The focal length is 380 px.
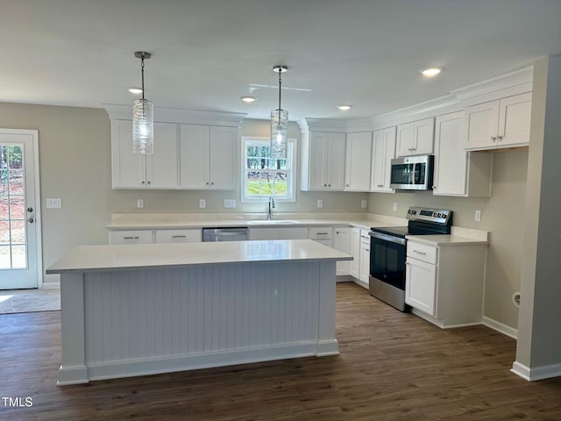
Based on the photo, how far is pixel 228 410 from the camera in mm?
2365

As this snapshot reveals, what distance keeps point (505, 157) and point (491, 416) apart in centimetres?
237

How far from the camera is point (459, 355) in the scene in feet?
10.5

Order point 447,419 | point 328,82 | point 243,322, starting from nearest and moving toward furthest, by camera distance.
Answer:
1. point 447,419
2. point 243,322
3. point 328,82

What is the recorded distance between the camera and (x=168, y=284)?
9.23 feet

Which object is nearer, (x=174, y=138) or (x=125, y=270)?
(x=125, y=270)

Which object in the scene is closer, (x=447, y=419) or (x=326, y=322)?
(x=447, y=419)

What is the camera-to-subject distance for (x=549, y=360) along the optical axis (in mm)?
2881

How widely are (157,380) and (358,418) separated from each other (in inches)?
55.8

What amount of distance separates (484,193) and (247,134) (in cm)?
321

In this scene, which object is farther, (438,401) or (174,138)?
(174,138)

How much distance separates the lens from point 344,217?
237 inches

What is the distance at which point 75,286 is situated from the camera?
2.59 m

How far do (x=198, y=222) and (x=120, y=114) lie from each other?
1670mm

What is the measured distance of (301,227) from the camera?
17.0 ft

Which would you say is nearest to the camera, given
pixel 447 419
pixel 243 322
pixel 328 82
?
pixel 447 419

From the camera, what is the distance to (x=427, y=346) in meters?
3.39

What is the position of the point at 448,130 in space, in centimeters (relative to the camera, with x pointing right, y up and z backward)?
(179, 86, -405)

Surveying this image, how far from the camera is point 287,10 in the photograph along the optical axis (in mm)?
2059

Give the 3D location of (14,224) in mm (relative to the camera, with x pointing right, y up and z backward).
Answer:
(-3387, -173, -4832)

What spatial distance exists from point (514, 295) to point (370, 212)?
2.69 meters

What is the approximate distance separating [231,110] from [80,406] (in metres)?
3.63

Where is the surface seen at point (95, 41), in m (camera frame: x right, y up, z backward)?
(-1.24, 1.13, -2.54)
